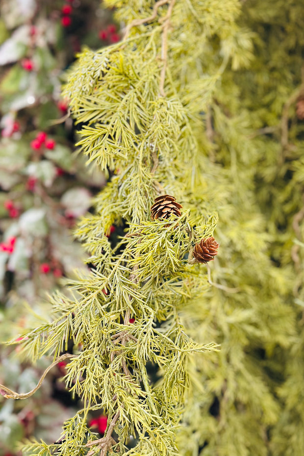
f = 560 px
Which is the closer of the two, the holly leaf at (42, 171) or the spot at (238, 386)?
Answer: the spot at (238, 386)
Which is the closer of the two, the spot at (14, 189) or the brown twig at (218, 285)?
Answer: the brown twig at (218, 285)
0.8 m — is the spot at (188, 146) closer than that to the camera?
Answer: yes
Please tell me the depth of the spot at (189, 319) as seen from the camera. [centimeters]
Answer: 60.9 cm
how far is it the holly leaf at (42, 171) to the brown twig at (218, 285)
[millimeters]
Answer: 409 mm
